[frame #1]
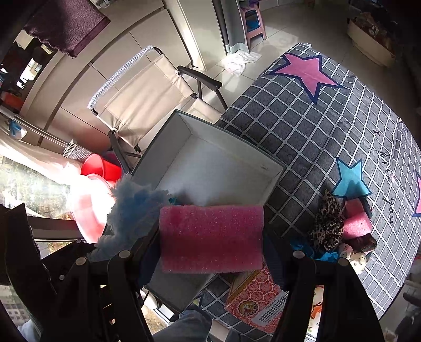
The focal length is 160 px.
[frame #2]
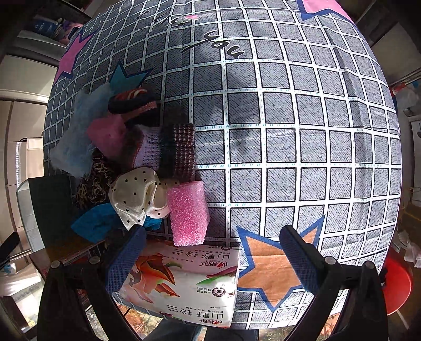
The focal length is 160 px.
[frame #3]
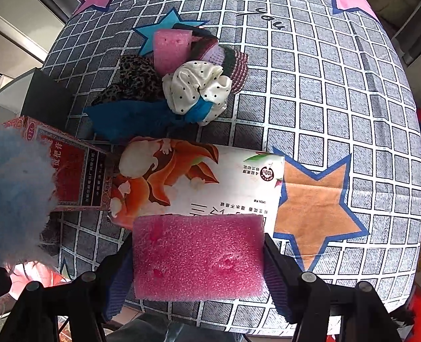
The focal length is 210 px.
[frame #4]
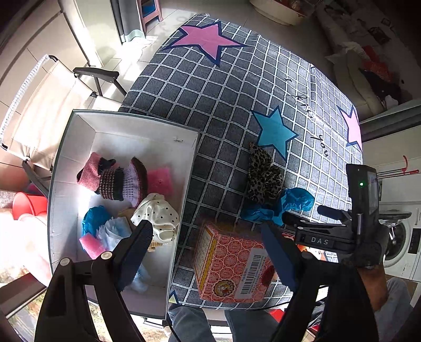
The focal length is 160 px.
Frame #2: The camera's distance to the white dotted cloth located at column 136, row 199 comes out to 12.6 cm.
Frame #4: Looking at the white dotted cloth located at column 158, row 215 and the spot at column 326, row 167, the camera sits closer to the white dotted cloth located at column 158, row 215.
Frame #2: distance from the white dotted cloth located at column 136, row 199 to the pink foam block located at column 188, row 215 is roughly 4.8 cm
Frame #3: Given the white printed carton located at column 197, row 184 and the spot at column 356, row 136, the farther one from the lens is the spot at column 356, row 136.
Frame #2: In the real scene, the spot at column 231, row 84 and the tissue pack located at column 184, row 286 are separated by 21.7 cm, point to point.
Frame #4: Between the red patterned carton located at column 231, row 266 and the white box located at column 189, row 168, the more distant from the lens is the white box.
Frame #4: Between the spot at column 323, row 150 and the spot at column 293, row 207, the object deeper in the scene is the spot at column 323, row 150.
